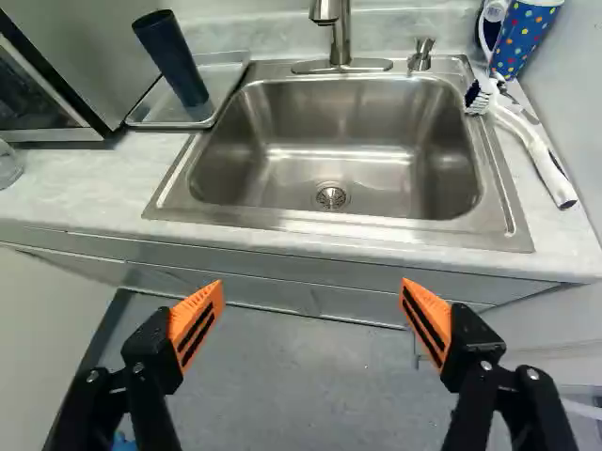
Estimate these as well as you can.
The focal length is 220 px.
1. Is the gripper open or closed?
It is open.
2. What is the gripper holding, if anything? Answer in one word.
Nothing
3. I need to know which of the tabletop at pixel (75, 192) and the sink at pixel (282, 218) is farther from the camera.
tabletop
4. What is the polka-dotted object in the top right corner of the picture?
It is a blue cup-like container with colorful dots.
